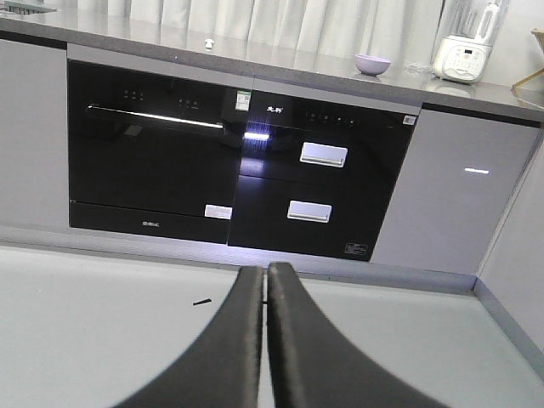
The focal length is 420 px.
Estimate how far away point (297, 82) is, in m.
1.385
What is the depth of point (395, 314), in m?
1.618
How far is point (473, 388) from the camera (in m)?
1.343
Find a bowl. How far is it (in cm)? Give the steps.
Position in the image: (371, 65)
Edge pixels: (355, 63), (387, 68)
Apparent size = sqrt((387 - 355)^2 + (68 - 63)^2) = 32 px
Actual size ≈ 11.2 cm
Distance from the camera = focal length * actual size / apparent size = 420 * 11.2 / 32 = 147.0 cm
